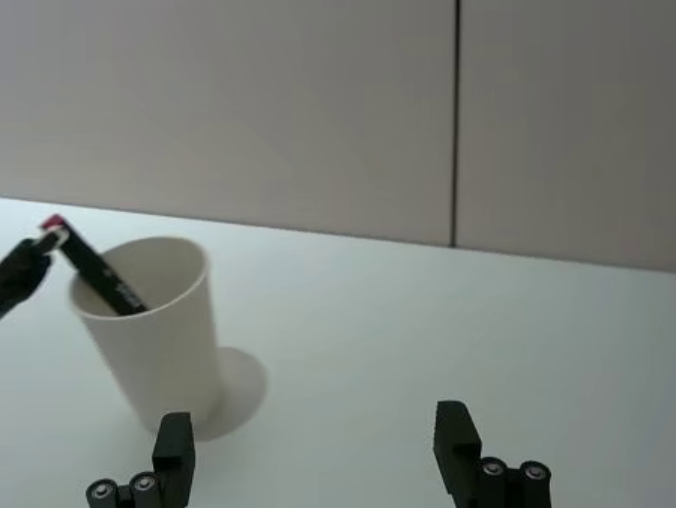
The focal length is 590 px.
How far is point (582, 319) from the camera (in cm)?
45.9
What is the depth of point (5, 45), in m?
0.611
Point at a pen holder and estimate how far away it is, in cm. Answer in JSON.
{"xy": [158, 352], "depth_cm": 35.3}
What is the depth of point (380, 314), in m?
0.490
